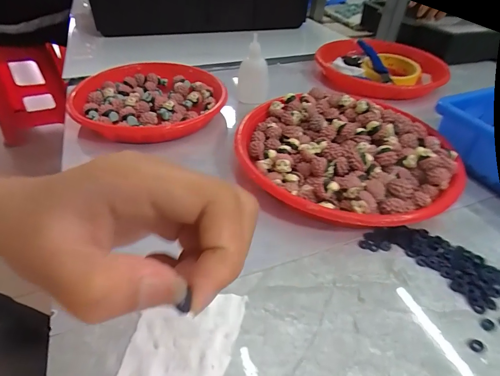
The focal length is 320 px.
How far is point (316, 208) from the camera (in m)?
0.32
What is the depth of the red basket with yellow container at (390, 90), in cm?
54.6
